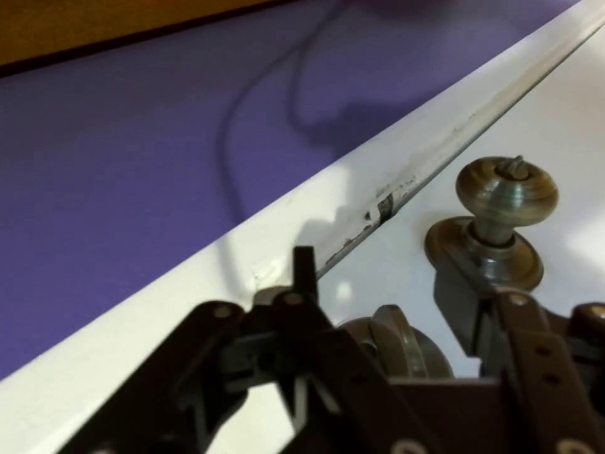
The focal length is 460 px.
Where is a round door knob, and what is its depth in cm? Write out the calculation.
Pixel: (503, 195)
Endpoints: (469, 211), (545, 171)
Size in pixels = √((545 - 469)² + (211 - 171)²) = 86 px
Actual size ≈ 4.4 cm
Depth = focal length × actual size / size in pixels = 460 × 4.4 / 86 = 23.5 cm
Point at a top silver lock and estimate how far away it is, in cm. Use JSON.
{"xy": [399, 347], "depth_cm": 19.6}
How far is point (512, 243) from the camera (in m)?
0.26
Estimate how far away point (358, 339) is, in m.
0.21
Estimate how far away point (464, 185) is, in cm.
25.4
